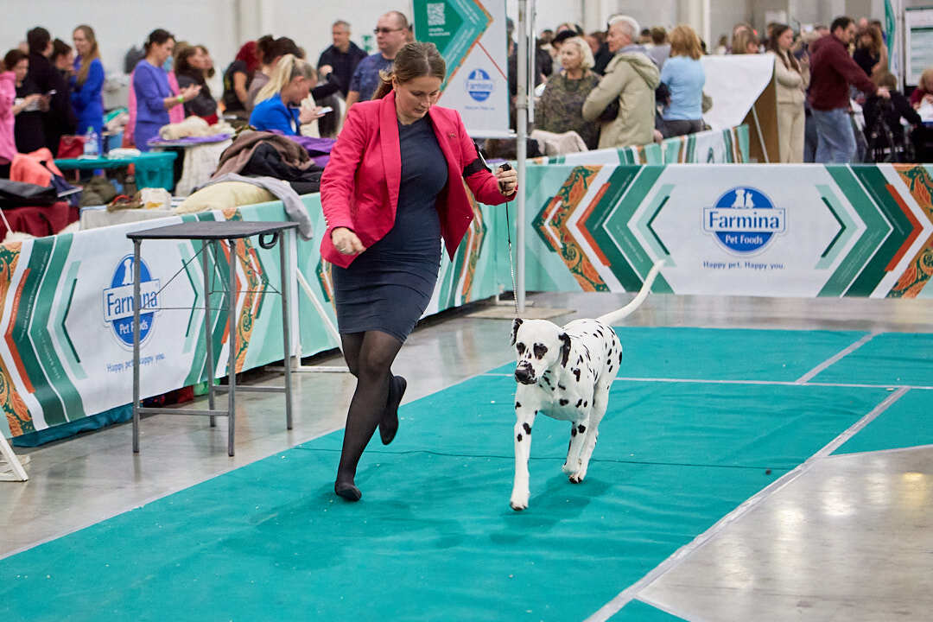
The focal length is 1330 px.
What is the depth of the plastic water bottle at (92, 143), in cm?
1230.5
